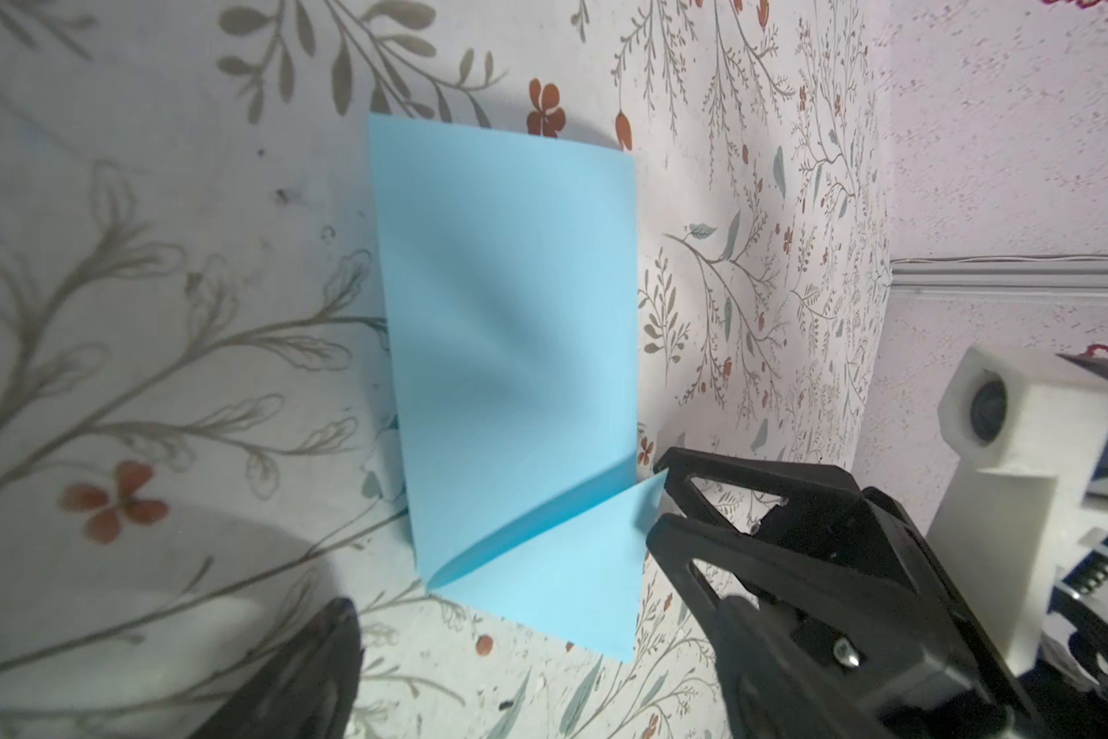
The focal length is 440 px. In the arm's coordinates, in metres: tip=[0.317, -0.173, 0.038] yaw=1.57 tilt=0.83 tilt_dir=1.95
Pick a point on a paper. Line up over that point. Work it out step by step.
Paper: pixel (507, 215)
Where the gripper would land: (442, 554)
Gap right in the picture ≈ 0.022 m
Gap up in the picture ≈ 0.083 m
Picture right, in the arm's axes = (cos(yaw), sin(yaw)) = (cos(1.57), sin(1.57)) = (0.001, 1.000)
Picture up, in the arm's axes = (-sin(yaw), cos(yaw)) = (-1.000, 0.001)
Move = gap right × picture right + gap up × picture up = 0.022 × (0.001, 1.000) + 0.083 × (-1.000, 0.001) = (-0.083, 0.022) m
Goal = tip + move = (0.317, -0.173) + (-0.083, 0.022) = (0.234, -0.151) m
Distance to move = √((-0.083)² + 0.022²) = 0.086 m
Lined up to begin with (within 0.02 m)? 0.086 ≥ 0.02, so no
